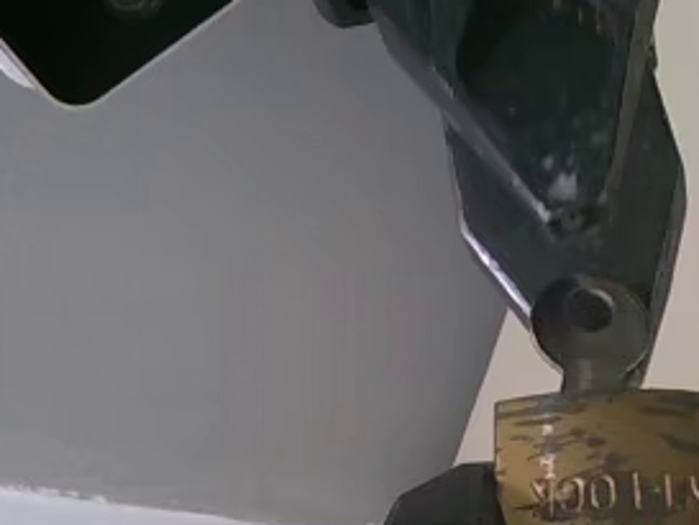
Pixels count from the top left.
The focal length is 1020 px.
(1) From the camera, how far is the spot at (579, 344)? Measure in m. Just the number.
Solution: 0.099
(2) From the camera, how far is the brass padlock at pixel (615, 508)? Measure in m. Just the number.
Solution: 0.086
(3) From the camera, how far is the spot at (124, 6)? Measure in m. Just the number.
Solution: 0.168
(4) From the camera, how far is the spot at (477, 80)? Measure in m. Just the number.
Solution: 0.087
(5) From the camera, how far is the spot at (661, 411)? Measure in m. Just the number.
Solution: 0.090
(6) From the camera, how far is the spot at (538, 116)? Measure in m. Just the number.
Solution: 0.087
